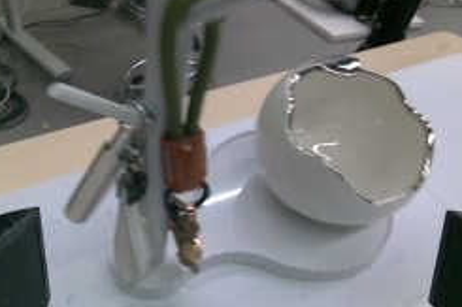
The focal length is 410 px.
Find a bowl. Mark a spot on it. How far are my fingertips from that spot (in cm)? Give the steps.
Where the fingertips would meet: pixel (233, 230), depth ≈ 11.4 cm
Bowl: pixel (344, 140), depth ≈ 36.1 cm
Forward = object depth - fingertip depth = 36.1 - 11.4 = 24.7 cm
Right of the fingertips ≈ 11.9 cm
Down from the fingertips ≈ -6.3 cm
Distance = sqrt(forward^2 + right^2 + down^2) = sqrt(24.7^2 + 11.9^2 + (-6.3)^2) = 28.1 cm
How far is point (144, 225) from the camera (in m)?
0.242
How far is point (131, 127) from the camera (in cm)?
19.7
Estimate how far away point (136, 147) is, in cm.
20.6
